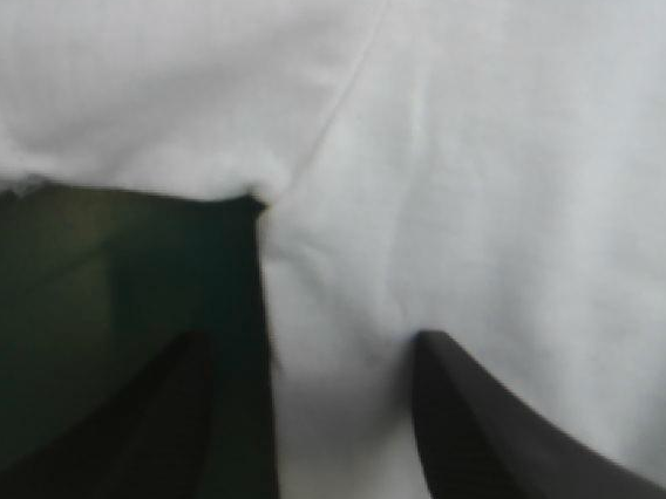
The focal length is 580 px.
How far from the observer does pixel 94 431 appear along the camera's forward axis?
3.15 inches

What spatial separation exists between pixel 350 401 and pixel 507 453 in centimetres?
5.4

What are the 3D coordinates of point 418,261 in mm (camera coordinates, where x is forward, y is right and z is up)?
(119, 17, -2)

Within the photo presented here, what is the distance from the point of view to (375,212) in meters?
0.115

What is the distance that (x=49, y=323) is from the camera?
0.406 ft

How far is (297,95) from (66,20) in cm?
4.4

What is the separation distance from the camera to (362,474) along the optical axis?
0.440ft

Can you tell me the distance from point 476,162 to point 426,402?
0.047m

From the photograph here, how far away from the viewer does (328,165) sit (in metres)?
0.113

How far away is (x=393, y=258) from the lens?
4.64 inches

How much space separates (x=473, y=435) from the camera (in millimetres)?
86

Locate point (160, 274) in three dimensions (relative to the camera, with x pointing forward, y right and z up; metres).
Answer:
(0.120, -0.036, -0.005)

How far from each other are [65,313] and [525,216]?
3.83 inches

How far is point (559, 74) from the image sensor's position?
108 millimetres

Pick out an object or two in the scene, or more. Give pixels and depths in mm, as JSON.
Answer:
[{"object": "T-shirt", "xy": [469, 144], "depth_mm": 112}]
